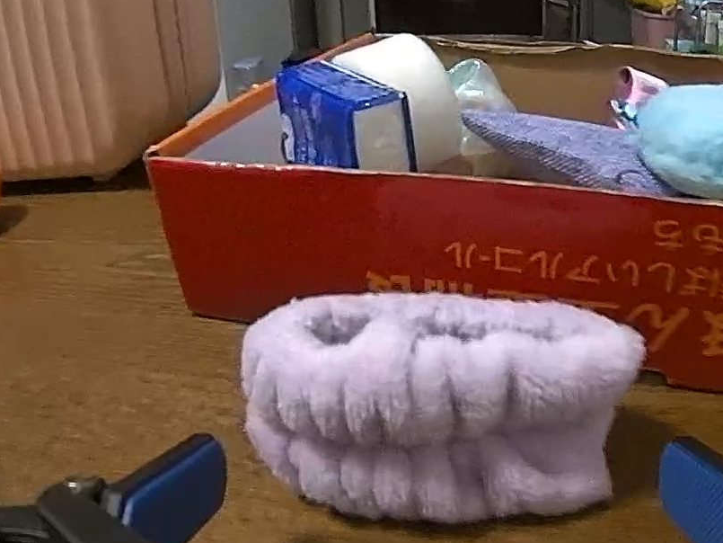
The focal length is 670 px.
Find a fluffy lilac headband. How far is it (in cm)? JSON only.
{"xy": [439, 408], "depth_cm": 15.2}
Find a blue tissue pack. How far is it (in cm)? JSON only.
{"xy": [336, 125], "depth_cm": 22.1}
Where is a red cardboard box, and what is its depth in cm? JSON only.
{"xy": [564, 253], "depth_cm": 20.2}
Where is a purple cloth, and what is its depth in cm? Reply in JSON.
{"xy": [560, 152], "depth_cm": 28.6}
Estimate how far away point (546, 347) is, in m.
0.159
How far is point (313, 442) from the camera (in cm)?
16.7
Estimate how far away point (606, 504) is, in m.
0.179
